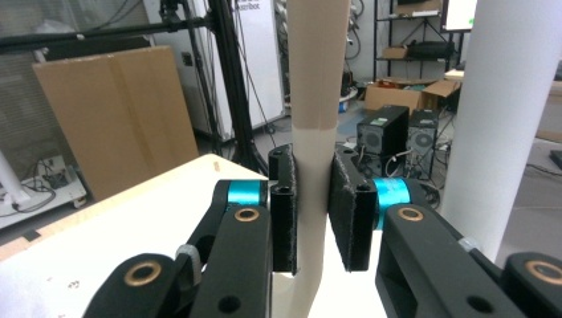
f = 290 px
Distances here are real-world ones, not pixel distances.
Between the point at (25, 268) and the point at (137, 60), the distance is 5.1 feet.
The z-distance from the camera to the point at (145, 98) is 6.0 feet.
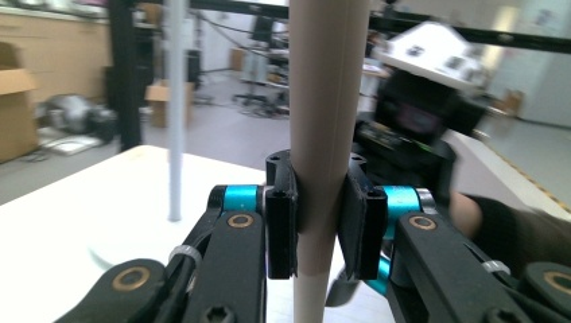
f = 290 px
Between the point at (237, 23) and the point at (50, 115), the distance is 8.6 feet.
The z-distance from the camera to the point at (50, 115) is 6.7 feet.
